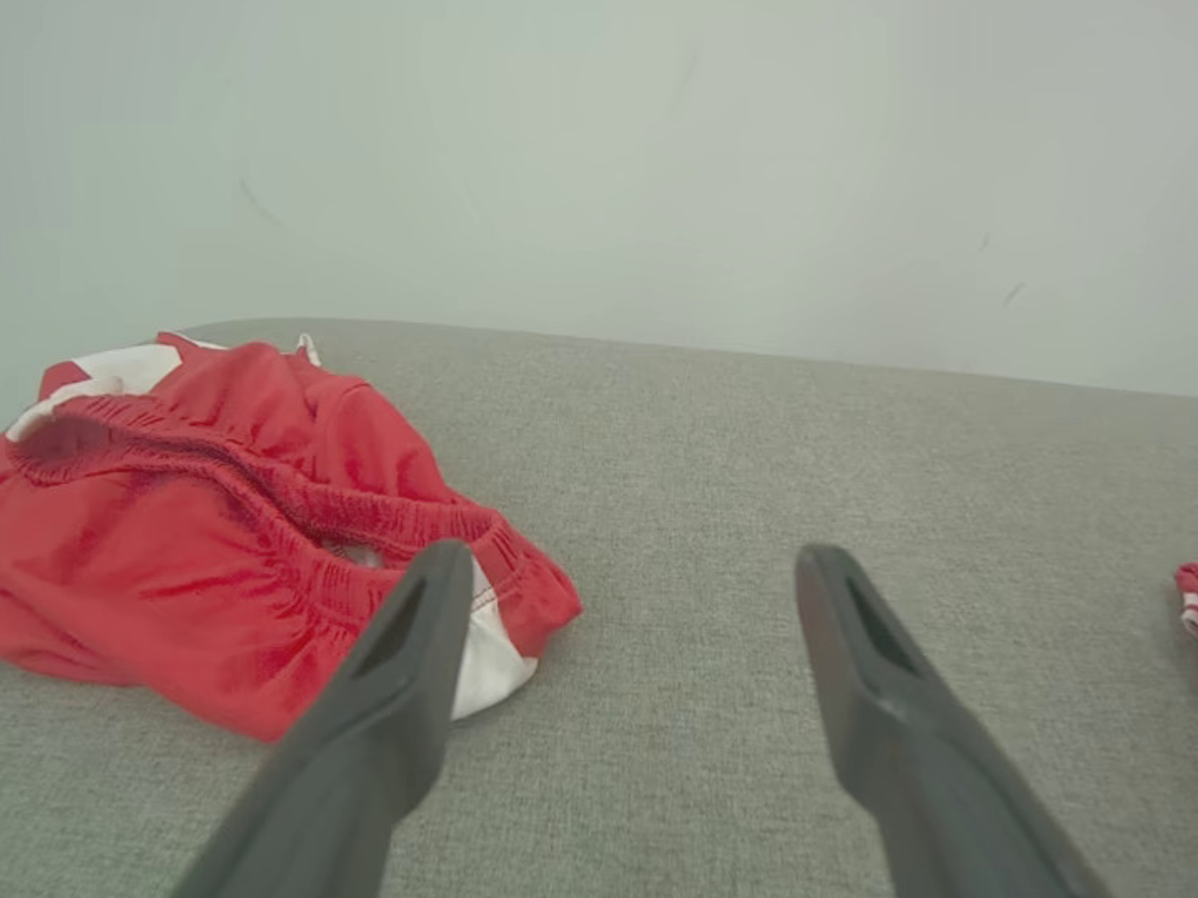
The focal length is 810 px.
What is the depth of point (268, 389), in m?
0.287
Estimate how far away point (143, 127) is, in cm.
58.5
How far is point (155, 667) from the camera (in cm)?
21.0
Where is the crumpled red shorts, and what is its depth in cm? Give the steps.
Position in the image: (207, 542)
Edges: (136, 685), (396, 411)
Span in pixels = √((396 - 136)² + (685 - 411)²) = 378 px
Actual span ≈ 11.2 cm
Depth = focal length × actual span / span in pixels = 810 × 11.2 / 378 = 24.0 cm
